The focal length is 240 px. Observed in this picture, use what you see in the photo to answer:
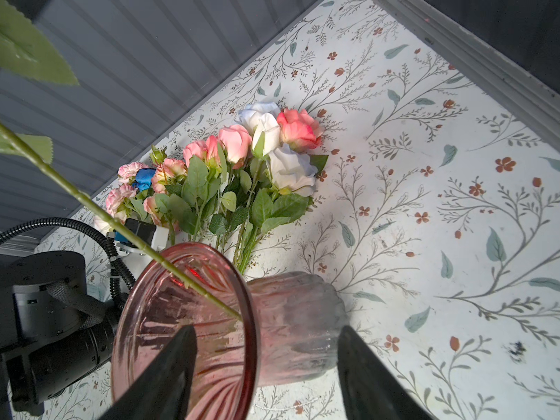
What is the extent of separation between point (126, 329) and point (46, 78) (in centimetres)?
13.6

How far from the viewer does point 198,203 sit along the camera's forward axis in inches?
15.49

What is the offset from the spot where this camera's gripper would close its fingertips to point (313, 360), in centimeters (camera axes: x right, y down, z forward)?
(3.4, 7.0, 10.7)

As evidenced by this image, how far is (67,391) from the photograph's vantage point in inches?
17.87

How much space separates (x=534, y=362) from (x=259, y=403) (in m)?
0.28

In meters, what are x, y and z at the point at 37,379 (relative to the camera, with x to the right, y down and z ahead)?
(-0.212, 0.139, 0.195)

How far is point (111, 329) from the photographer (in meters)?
0.25

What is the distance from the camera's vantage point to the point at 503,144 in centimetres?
26.9

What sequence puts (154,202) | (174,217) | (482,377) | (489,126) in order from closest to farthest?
(482,377) → (489,126) → (174,217) → (154,202)

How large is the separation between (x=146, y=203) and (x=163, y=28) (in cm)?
32.0

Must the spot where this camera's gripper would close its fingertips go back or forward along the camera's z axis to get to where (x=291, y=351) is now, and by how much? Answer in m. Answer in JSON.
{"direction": "forward", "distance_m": 0.091}

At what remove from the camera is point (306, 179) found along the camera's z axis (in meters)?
0.31

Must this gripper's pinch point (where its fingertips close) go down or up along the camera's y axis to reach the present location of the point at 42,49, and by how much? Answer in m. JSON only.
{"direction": "up", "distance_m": 0.124}

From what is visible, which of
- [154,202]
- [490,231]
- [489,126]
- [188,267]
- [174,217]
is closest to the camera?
[188,267]

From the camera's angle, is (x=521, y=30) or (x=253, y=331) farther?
(x=521, y=30)

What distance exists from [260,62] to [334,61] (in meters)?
0.17

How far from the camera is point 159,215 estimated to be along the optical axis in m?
0.42

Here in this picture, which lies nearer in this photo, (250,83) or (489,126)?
(489,126)

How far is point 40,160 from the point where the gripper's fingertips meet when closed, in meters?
0.13

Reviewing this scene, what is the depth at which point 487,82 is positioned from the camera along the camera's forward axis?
298mm

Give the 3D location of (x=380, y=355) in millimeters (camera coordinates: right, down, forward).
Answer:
(105, 145, 260)

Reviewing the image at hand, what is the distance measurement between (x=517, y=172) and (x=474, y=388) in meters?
0.20

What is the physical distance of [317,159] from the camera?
360 millimetres

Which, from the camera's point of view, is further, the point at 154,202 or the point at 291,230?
the point at 154,202

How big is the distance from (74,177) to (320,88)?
0.70 metres

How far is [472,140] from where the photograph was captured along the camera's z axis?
0.28m

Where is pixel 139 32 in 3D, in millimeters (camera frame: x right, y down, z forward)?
(-271, -319, 427)
